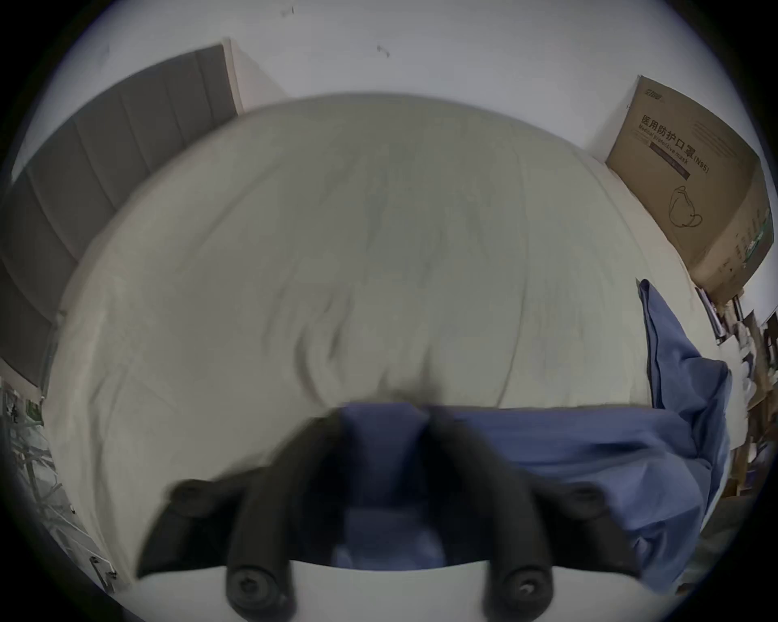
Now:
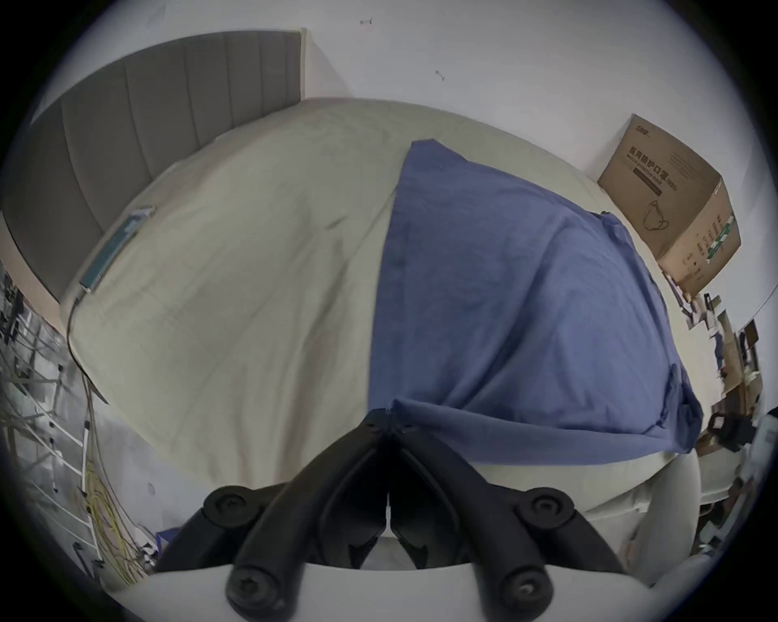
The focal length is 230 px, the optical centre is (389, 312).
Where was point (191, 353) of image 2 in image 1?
out of view
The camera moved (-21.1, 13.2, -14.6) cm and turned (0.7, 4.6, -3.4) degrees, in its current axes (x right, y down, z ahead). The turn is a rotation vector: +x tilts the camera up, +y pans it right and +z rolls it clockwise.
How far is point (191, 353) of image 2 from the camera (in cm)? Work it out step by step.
In image 1: out of view, so can't triangulate
Depth by eye ≈ 12.3 cm
